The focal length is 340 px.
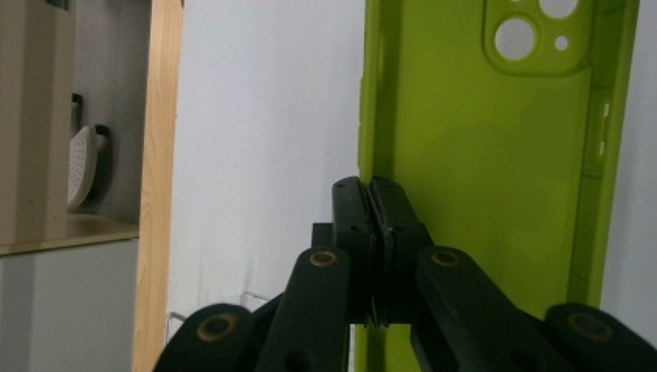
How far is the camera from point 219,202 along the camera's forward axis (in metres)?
0.327

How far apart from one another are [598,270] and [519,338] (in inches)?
2.62

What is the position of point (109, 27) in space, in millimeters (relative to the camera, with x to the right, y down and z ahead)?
(-1077, -774, 1634)

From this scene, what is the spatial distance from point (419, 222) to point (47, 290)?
56.82 inches

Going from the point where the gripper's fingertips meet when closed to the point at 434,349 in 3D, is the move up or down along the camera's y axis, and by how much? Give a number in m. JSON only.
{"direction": "down", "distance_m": 0.026}

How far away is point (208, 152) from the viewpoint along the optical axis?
1.100ft

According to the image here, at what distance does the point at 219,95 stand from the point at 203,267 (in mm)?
173

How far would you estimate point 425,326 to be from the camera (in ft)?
0.231

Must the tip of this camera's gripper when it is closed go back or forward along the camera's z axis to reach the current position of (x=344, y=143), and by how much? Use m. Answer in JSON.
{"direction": "forward", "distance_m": 0.142}

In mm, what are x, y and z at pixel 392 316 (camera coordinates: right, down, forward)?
(15, 31, 79)

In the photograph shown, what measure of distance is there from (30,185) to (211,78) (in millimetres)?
1129

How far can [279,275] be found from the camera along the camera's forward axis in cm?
28.6

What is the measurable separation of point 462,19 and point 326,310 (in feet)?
0.298

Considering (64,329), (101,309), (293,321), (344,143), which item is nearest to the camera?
(293,321)

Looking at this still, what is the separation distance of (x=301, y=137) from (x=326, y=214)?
0.067 metres

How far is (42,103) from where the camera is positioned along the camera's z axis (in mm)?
1082

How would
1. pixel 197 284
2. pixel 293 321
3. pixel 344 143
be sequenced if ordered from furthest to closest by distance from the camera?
pixel 197 284 > pixel 344 143 > pixel 293 321

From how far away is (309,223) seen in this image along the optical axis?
0.271 m

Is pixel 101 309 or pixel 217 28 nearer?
pixel 217 28

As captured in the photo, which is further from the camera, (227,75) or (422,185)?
(227,75)

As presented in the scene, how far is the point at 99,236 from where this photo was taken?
124.4cm

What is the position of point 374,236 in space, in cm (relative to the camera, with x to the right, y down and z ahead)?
(1.1, 1.2, 7.7)

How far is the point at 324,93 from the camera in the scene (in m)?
0.264

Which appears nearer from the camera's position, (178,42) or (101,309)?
(178,42)

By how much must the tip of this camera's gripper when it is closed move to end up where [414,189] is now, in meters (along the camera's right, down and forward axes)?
(0.017, -0.005, -0.005)

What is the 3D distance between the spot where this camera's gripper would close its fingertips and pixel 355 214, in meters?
0.029

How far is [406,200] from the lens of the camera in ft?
0.290
